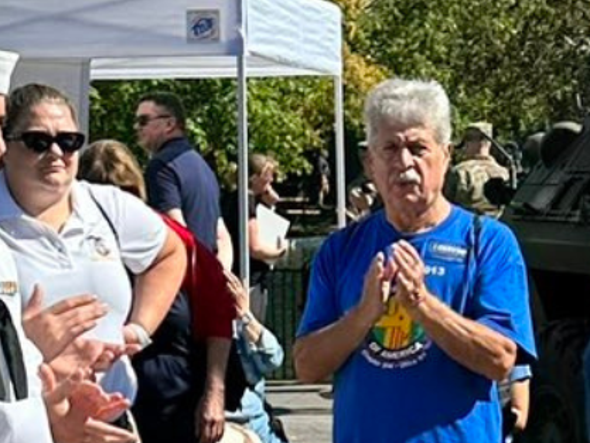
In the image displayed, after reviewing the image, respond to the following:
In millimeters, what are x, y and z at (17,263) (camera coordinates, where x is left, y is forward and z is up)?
(790, 6234, -121)

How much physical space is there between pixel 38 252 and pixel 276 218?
7841 millimetres

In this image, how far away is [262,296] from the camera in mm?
12538

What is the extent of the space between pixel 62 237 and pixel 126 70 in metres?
7.39

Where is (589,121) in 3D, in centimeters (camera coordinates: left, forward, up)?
(-143, 1066, 49)

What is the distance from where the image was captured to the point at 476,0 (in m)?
36.1

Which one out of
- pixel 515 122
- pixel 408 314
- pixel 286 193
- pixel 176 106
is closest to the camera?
pixel 408 314

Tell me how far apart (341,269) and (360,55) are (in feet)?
99.4

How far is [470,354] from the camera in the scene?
17.7 feet

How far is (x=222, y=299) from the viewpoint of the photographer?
7.25m

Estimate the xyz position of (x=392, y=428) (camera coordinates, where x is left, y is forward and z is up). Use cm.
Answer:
(-24, 544, -51)

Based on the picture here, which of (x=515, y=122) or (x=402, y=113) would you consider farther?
(x=515, y=122)

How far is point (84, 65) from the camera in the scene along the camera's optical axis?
10.9 meters

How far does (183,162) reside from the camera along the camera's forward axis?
895 centimetres

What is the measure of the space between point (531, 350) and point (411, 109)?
27.0 inches

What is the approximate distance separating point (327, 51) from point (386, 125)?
544cm

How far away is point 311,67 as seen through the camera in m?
10.7

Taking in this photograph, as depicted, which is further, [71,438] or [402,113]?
[402,113]

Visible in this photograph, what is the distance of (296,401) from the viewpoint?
14869 mm

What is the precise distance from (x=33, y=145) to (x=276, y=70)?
5.03m

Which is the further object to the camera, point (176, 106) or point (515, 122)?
point (515, 122)

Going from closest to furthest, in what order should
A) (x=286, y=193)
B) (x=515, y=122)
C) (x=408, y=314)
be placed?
1. (x=408, y=314)
2. (x=515, y=122)
3. (x=286, y=193)

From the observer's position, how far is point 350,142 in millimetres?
40959
